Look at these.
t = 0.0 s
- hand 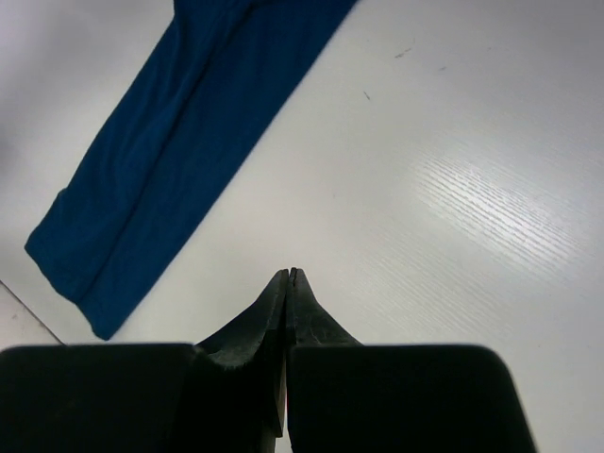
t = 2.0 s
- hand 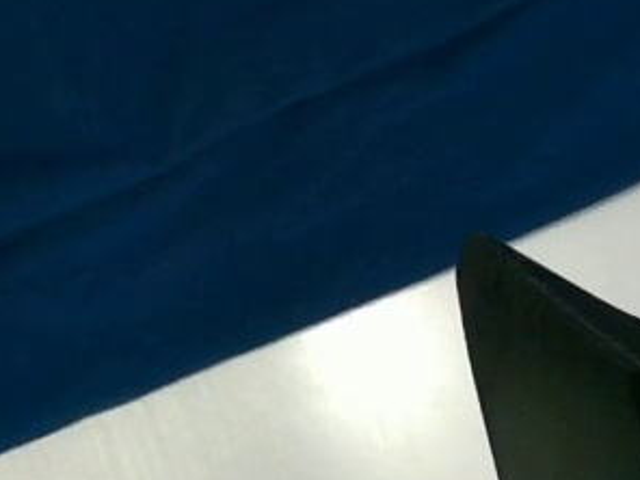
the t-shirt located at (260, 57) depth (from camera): 30.3 centimetres
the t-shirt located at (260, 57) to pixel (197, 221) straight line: 6.4 centimetres
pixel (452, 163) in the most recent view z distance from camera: 33.8 centimetres
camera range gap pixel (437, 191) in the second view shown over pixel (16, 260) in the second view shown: 4.5 centimetres
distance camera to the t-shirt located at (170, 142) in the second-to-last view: 43.6 centimetres
